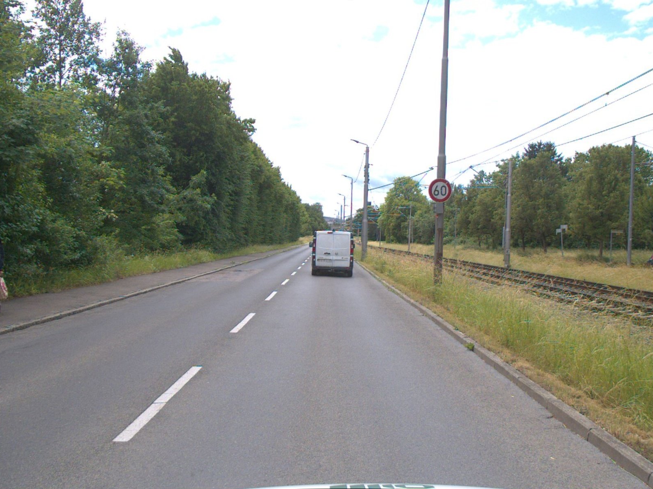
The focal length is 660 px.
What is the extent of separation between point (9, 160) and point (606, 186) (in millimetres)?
49440

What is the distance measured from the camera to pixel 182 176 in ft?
142

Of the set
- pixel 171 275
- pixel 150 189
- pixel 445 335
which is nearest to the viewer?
pixel 445 335

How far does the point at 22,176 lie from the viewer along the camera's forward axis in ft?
50.5

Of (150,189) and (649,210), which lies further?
(649,210)

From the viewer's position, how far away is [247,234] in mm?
71962

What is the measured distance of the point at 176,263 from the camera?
102 ft

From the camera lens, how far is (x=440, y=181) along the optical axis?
54.8ft

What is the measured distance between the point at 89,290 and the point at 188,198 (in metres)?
18.5

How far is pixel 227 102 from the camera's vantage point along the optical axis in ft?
156

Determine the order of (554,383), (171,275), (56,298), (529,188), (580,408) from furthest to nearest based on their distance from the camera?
(529,188), (171,275), (56,298), (554,383), (580,408)

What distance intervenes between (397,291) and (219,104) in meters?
28.7

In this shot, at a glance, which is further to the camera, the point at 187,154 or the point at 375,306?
the point at 187,154

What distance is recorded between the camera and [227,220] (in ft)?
173

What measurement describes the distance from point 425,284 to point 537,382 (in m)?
11.8

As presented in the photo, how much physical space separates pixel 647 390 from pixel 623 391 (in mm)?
475

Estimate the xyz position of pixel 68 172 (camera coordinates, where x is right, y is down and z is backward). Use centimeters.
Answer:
(-753, -202, -1947)

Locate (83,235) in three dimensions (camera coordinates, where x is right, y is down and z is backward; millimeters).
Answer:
(-6394, -223, -17580)

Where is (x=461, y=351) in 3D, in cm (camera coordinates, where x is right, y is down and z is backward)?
(193, 146, -938)

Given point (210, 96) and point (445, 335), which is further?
point (210, 96)

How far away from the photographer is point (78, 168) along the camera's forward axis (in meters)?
19.2

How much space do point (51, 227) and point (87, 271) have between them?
11.4ft

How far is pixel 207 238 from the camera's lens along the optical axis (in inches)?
1784
